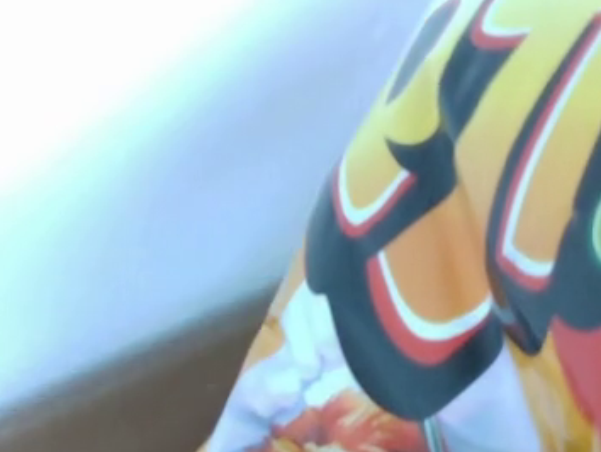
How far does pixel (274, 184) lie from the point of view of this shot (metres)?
About 0.298 m

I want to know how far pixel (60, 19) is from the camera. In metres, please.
About 0.238 m

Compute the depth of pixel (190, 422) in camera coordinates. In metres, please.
About 0.330 m

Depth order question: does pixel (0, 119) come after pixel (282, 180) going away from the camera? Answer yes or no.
No

